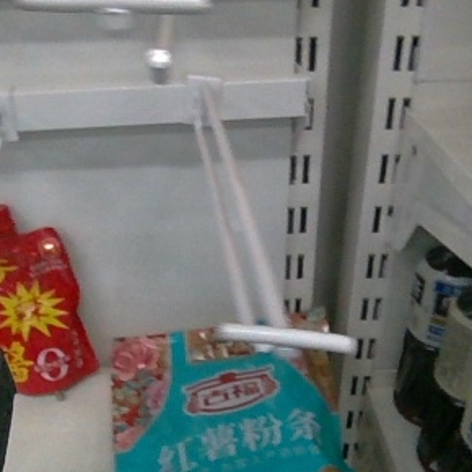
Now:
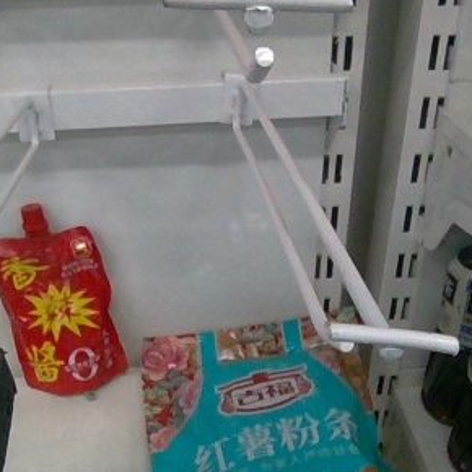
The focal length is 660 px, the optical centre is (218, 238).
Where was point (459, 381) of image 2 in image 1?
[427, 382]
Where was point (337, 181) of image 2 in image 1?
[305, 182]
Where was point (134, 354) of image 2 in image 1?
[105, 354]
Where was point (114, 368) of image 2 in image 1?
[85, 368]
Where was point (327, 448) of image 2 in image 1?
[288, 448]
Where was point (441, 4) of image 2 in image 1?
[404, 5]
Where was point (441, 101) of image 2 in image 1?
[407, 102]
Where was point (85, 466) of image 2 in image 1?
[51, 466]
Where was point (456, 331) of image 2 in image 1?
[426, 331]
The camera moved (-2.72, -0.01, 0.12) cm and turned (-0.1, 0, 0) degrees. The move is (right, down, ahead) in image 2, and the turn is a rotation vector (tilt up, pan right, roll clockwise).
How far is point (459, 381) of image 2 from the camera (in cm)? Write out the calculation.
Same point in image 1: (427, 382)
Lens distortion: small
With the camera's turn undone = (427, 382) rotated by (0.1, 0, 0) degrees = (427, 381)
Disparity in x = 427 - 459 = -32 px
Pixels from centre = 427 - 218 = 209 px
Depth = (focal length * move right - pixels from centre * move ahead) / disparity = (660 * (-2.72) - 209 * 0.12) / (-32) = (-1795.2 - 25.08) / (-32) = -1820.28 / (-32) = 56.9 cm
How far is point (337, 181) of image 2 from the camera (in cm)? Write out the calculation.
Same point in image 1: (305, 182)
Lens distortion: small
With the camera's turn undone = (305, 182) rotated by (0.1, 0, 0) degrees = (305, 181)
Disparity in x = 305 - 337 = -32 px
Pixels from centre = 305 - 218 = 87 px
Depth = (focal length * move right - pixels from centre * move ahead) / disparity = (660 * (-2.72) - 87 * 0.12) / (-32) = (-1795.2 - 10.44) / (-32) = -1805.64 / (-32) = 56.4 cm
